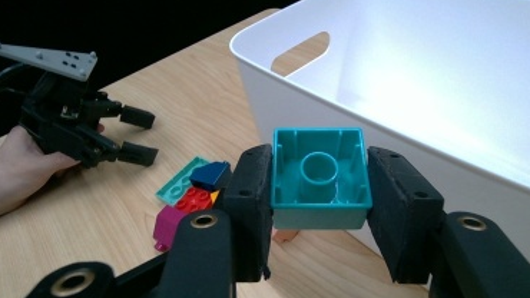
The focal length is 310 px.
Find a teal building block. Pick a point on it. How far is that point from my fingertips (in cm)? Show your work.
Where the fingertips would meet: at (318, 179), depth ≈ 11.2 cm
Teal building block: at (321, 189), depth ≈ 9.6 cm
Forward = object depth − fingertip depth = 9.6 − 11.2 = -1.6 cm
Right of the fingertips ≈ 0.0 cm
Down from the fingertips ≈ 0.2 cm
Straight-line distance = √(forward² + right² + down²) = √((-1.6)² + 0.0² + 0.2²) = 1.6 cm
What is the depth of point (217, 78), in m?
0.507
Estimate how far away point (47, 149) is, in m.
0.343
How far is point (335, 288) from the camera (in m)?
0.247
